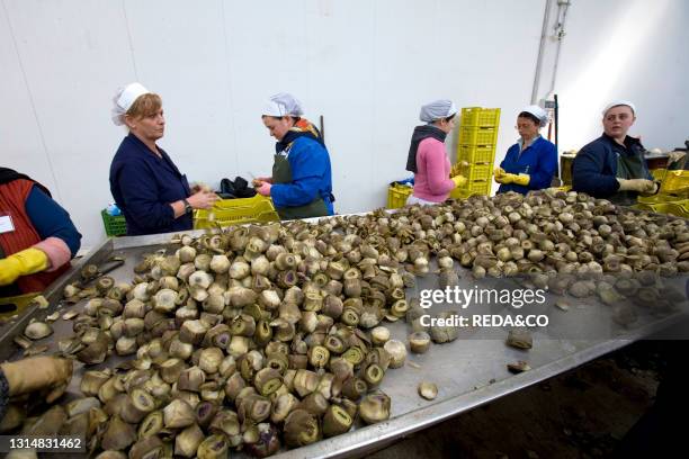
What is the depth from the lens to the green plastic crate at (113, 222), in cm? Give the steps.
Edge pixels: (106, 210), (106, 235)
Physical size across the view ~ 27.1 cm
Apparent size = 235 - 210 = 25 px
Focal length ~ 350 px
Depth = focal length * physical size / apparent size = 350 * 27.1 / 25 = 379.4 cm
